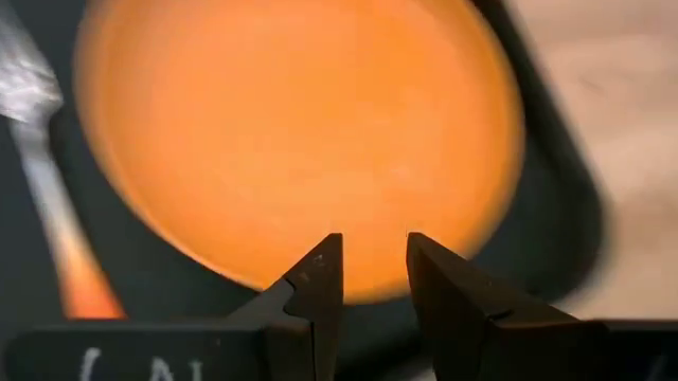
When laying out callouts, which side of the fork at (x=32, y=100), left or right, is nearer the gripper?
Right.
Would rotating the camera to the left push the fork at (x=32, y=100) further from the centre of view?
No.
